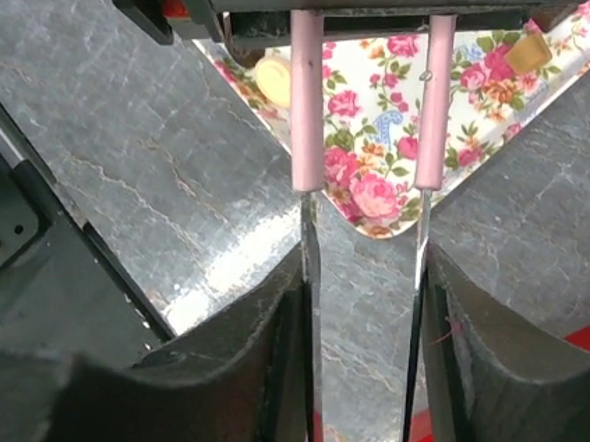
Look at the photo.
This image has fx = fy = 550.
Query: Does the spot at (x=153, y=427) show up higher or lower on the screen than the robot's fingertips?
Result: lower
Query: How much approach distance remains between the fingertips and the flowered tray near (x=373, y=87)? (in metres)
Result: 0.185 m
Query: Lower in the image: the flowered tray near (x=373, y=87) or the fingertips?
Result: the fingertips
